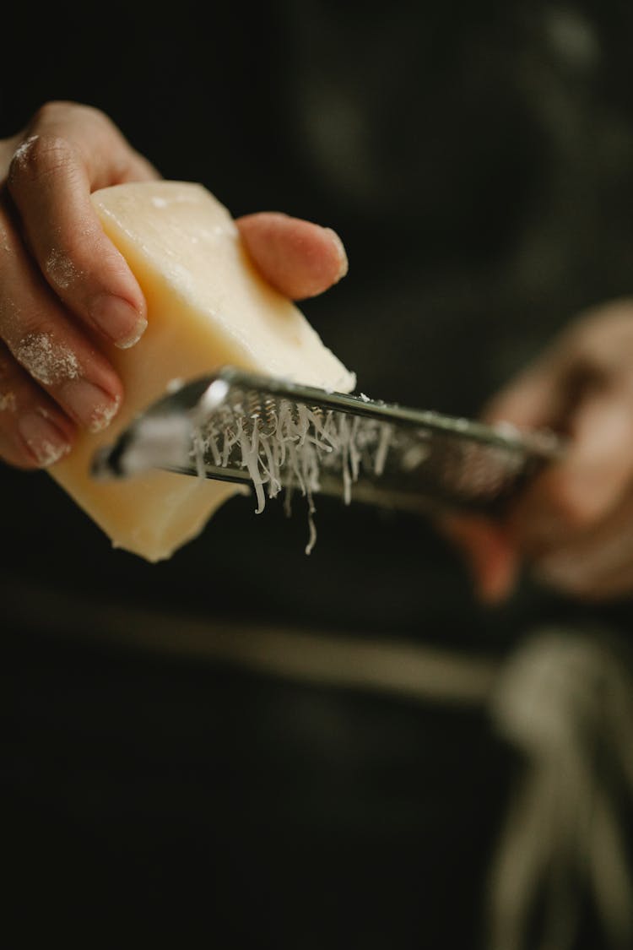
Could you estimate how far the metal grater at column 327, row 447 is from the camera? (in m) 0.401m
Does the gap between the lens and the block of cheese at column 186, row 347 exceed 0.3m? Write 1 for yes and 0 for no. 1
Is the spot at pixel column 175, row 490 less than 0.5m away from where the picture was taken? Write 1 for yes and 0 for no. 1
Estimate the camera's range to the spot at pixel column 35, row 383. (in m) 0.396m
